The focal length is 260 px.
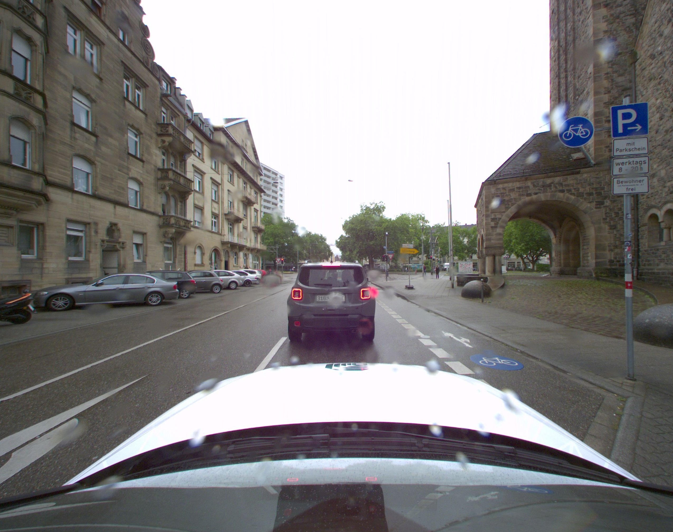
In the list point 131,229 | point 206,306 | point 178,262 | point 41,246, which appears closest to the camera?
point 206,306

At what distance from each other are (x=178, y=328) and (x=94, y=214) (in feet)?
45.0

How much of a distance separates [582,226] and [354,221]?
60.1 meters

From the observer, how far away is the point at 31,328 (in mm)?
7593

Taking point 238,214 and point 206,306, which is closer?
point 206,306

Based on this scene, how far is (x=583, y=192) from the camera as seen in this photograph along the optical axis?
46.7 feet

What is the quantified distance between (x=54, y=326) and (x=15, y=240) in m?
8.09

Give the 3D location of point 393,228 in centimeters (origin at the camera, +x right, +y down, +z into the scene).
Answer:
(1563, -1007, 7000)

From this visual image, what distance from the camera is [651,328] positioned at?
4599 mm

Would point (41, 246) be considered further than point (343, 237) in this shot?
No

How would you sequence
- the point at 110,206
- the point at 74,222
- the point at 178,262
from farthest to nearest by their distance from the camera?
the point at 178,262, the point at 110,206, the point at 74,222

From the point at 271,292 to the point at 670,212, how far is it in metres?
21.2

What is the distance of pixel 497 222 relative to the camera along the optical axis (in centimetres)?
1608

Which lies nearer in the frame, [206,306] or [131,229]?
[206,306]

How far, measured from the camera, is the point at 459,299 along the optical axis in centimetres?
1098

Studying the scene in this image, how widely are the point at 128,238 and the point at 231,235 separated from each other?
1465 centimetres

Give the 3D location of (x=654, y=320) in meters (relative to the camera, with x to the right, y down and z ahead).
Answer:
(5.88, 0.99, 4.58)

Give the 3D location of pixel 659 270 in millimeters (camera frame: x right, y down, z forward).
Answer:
(15255, 221, 11698)

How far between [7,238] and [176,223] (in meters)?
10.2

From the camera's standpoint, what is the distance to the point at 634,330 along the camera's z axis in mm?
4863

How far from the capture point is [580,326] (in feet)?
19.7

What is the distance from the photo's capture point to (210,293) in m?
17.1

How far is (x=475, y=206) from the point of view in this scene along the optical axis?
22.5 metres
